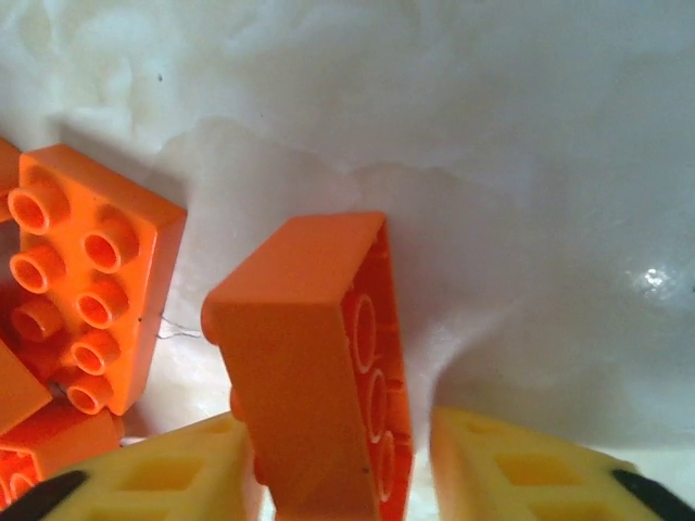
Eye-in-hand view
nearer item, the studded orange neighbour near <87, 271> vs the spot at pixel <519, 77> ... the spot at pixel <519, 77>
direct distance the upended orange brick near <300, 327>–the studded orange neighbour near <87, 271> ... 6.1 cm
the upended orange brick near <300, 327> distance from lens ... 5.7 cm
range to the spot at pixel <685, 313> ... 7.1 cm
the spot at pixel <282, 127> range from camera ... 7.6 cm
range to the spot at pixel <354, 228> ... 7.4 cm
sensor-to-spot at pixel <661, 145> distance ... 6.2 cm
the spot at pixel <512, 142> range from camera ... 6.7 cm
